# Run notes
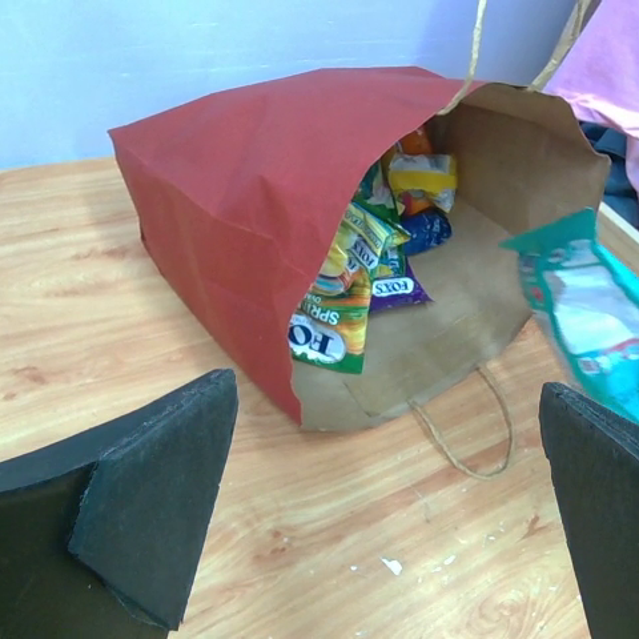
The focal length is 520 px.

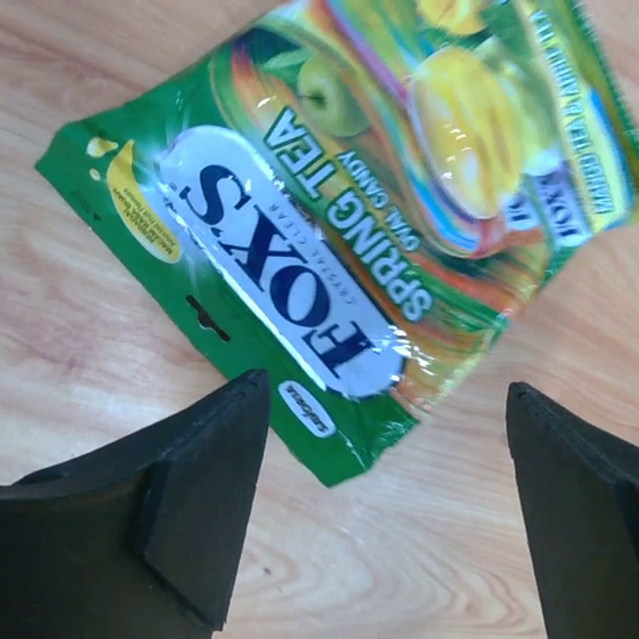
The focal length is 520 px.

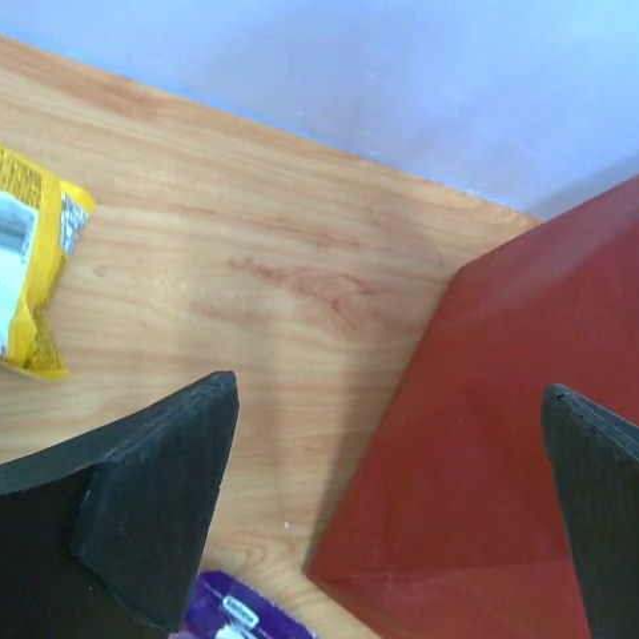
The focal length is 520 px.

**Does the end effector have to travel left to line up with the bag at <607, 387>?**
No.

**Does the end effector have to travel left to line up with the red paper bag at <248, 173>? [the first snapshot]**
Yes.

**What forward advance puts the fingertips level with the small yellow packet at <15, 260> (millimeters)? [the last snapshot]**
Roughly 91 millimetres.

